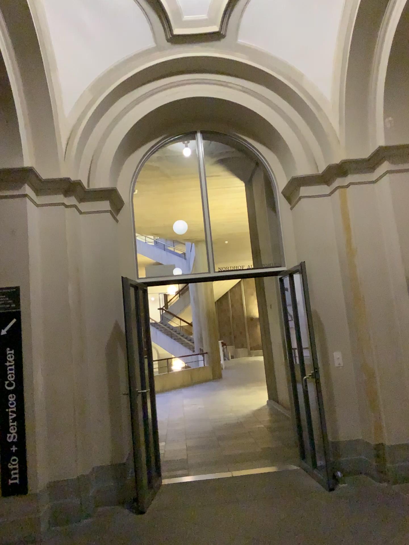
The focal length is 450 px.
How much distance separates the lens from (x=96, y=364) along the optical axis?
4.43 meters

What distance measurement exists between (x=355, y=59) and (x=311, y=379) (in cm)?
316

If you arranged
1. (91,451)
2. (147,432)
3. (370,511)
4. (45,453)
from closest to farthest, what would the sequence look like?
(370,511), (45,453), (91,451), (147,432)

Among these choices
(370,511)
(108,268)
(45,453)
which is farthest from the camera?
(108,268)

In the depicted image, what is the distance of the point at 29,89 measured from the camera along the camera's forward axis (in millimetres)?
4109

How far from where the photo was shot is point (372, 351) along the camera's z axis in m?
4.40

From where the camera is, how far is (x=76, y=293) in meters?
4.49

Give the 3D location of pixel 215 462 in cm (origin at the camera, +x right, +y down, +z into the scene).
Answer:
(13, 214, 497)

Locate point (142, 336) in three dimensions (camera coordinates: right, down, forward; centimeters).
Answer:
(-64, 73, 473)

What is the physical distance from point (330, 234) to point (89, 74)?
116 inches

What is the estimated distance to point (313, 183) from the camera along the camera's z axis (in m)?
4.85

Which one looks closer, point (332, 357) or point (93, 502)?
point (93, 502)

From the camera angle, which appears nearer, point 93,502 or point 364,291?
point 93,502

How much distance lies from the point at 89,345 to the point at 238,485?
6.46 feet

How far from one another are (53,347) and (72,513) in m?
1.43

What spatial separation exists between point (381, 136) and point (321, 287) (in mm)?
1620

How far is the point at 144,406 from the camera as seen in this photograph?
4.54 metres

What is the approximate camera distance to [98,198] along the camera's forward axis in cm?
481

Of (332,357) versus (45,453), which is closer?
(45,453)

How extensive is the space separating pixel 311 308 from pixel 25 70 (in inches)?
140

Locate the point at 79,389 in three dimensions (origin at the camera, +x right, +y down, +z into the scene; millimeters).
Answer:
(-1168, 1152, 4242)

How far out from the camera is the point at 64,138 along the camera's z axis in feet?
14.9

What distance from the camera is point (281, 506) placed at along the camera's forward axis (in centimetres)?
379
